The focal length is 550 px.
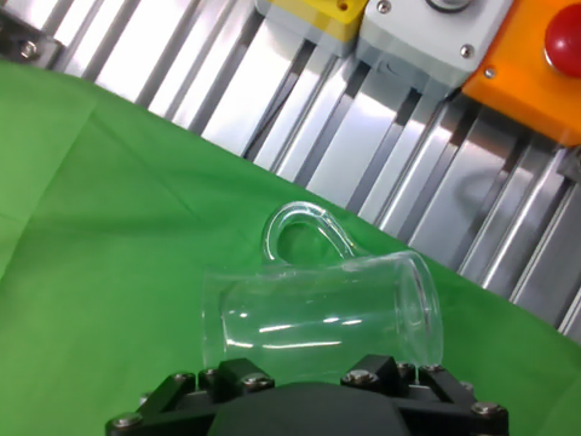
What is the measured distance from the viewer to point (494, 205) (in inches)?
14.35

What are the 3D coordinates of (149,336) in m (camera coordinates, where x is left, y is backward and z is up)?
(0.093, -0.369, -0.078)

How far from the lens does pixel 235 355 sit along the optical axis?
14.42 inches

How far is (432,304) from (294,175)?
0.12 m

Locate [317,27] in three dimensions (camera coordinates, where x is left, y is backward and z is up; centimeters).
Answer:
(-1.7, -33.5, 11.7)

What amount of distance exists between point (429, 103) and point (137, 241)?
0.710 feet

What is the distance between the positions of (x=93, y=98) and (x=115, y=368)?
0.18 metres

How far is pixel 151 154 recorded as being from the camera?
36.3cm

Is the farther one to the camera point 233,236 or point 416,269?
point 233,236

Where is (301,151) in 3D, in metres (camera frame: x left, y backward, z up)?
(-0.008, -0.370, 0.045)

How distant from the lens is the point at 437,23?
294mm

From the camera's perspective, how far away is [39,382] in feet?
1.22

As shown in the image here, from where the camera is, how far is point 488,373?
0.36 m

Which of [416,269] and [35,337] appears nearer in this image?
[416,269]

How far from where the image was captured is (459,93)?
0.34 m

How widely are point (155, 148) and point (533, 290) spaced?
0.881 ft

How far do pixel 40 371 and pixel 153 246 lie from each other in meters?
0.11

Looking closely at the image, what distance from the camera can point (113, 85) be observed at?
37.5cm

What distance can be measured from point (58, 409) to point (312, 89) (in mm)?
272

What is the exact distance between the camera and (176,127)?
36.2 centimetres

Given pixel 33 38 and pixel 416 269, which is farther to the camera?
pixel 33 38
